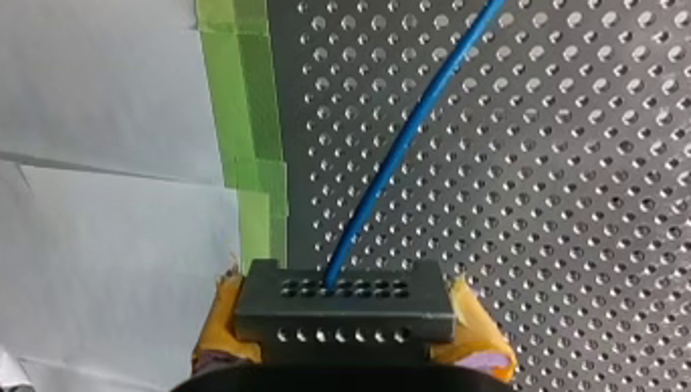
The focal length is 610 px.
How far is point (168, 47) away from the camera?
0.44 metres

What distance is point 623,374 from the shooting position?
47.5 cm

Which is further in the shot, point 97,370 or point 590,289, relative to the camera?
point 97,370

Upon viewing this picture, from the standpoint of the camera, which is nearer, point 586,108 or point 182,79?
point 586,108

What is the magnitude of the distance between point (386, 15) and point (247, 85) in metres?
0.11

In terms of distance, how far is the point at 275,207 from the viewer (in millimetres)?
473

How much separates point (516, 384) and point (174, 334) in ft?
1.01

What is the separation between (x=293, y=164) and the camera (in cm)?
45.4

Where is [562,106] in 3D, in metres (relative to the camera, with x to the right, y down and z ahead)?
(0.140, -0.058, 0.398)

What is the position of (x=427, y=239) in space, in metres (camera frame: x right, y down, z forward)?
(0.062, 0.033, 0.459)

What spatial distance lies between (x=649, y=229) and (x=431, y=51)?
0.635 ft

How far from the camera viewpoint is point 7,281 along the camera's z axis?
0.59 m

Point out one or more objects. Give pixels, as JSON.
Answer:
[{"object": "blue cable", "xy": [421, 114]}, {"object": "grey connector", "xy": [344, 304]}]

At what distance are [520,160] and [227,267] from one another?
253mm

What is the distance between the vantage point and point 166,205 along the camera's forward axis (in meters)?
0.50

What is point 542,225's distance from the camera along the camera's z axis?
1.428 feet

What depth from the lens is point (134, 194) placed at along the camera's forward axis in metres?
0.50

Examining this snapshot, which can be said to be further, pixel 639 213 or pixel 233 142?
pixel 233 142
